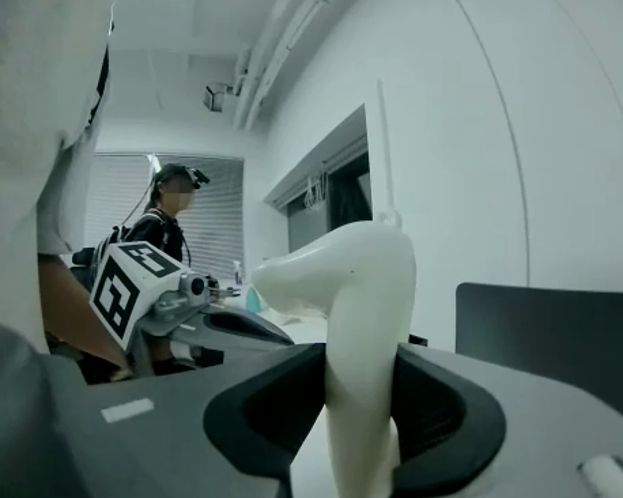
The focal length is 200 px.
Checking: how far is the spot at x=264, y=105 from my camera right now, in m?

2.245 metres or so.

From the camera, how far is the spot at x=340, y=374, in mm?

Estimated at 88 millimetres.

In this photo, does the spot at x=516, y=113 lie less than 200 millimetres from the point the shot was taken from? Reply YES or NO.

NO

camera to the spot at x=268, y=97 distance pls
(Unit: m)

It's about 2.154 metres away.

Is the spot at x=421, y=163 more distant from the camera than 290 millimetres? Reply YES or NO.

YES

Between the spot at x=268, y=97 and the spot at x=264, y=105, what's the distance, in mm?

~121 millimetres

